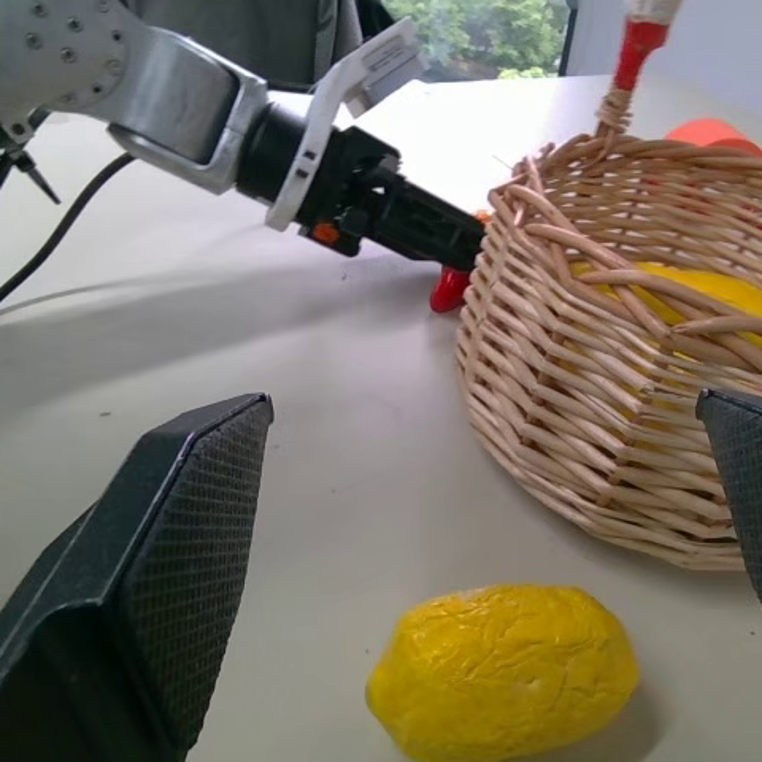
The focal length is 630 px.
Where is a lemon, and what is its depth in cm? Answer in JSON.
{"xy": [504, 691], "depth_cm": 15.6}
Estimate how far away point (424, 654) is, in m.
0.159
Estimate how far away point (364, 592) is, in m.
0.210
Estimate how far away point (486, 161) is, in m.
0.541
